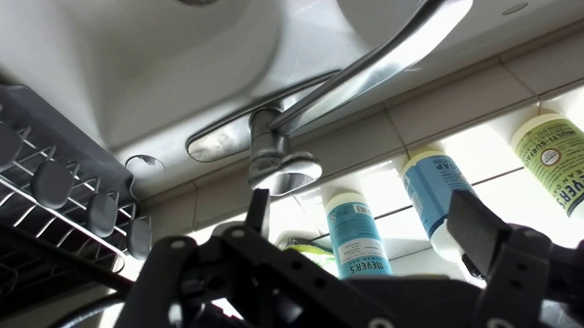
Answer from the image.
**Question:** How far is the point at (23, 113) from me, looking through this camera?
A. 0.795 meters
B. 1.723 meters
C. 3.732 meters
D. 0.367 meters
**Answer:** D.

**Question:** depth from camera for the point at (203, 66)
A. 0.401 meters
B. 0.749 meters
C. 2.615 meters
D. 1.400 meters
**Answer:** A.

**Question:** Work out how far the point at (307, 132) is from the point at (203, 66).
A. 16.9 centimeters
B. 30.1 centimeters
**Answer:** A.

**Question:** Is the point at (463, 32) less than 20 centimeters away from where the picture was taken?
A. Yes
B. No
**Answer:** B.

